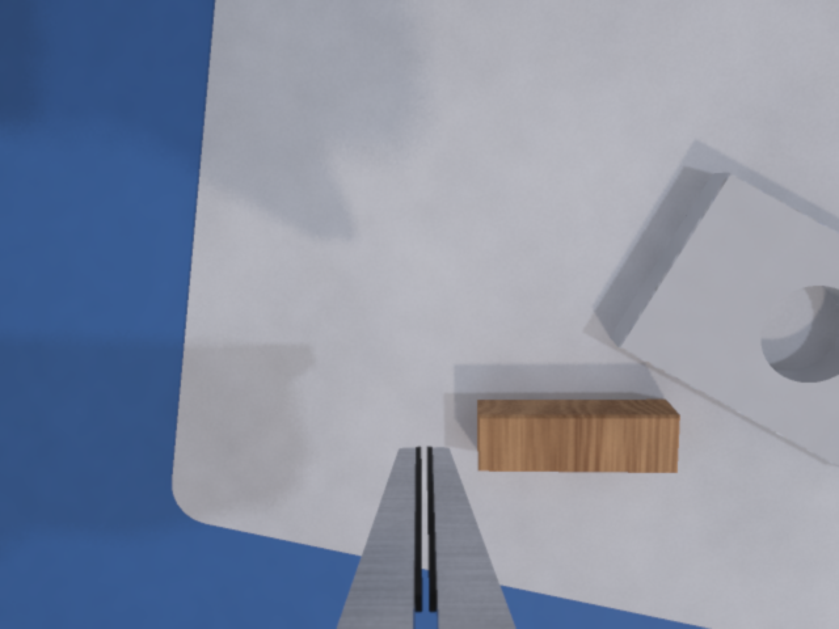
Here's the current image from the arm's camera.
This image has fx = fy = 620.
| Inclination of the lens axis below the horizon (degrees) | 78° |
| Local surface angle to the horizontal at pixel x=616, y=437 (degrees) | 0° |
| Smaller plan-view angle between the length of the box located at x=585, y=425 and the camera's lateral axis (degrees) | 2° |
